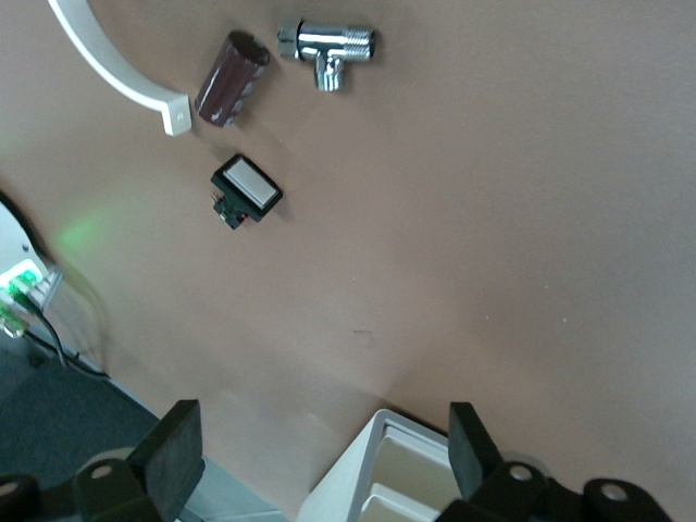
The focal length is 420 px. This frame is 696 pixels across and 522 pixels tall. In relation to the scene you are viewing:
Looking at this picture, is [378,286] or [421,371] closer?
[378,286]

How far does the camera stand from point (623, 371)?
1.130 ft

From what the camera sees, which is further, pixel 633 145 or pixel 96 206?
pixel 96 206

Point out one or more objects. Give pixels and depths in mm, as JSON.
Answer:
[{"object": "chrome valve", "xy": [327, 49], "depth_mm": 252}, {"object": "brown cylinder", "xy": [231, 79], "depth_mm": 278}, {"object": "white curved strip", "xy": [114, 76], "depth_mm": 311}, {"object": "black switch", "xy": [247, 190], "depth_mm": 328}]

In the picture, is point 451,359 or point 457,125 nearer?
point 457,125

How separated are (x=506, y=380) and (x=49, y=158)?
1.650 ft

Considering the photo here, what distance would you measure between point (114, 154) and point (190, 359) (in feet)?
0.96

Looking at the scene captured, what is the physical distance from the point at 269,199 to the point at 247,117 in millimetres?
63

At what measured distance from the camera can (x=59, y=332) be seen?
26.37 inches

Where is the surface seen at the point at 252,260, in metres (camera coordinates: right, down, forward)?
(-0.096, -0.005, 0.413)

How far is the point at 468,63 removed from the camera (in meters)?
0.25

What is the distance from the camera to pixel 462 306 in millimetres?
360

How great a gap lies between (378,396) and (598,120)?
0.35 m

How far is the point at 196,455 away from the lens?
146mm

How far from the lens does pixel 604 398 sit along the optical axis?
0.37 m

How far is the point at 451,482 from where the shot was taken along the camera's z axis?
46.6cm

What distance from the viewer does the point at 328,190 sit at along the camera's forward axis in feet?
1.10

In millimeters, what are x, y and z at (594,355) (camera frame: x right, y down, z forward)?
(200, 74, 345)
